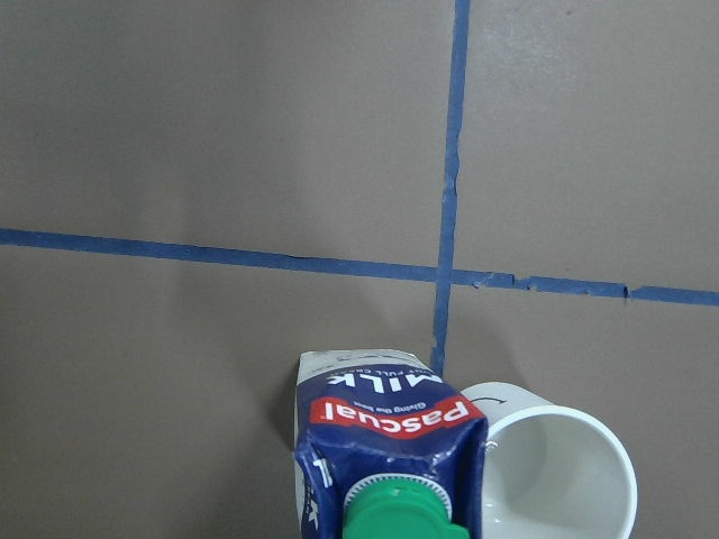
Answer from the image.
- Tell me the distance from the viewpoint to the spot at pixel column 257, row 517. Tell me briefly.
- It's roughly 33.6 cm from the lens.
- How much distance separates the camera from the spot at pixel column 524, row 61? Tell me briefly.
- Approximately 35.3 cm.
- If you measured straight from the spot at pixel column 524, row 61 to the spot at pixel column 257, row 517 with a ruler, what would you get? Tell me briefly.
- Approximately 34.9 cm.
- At what distance from the camera does the spot at pixel column 225, row 364 appear? Tell me briefly.
- Estimated at 33.5 cm.
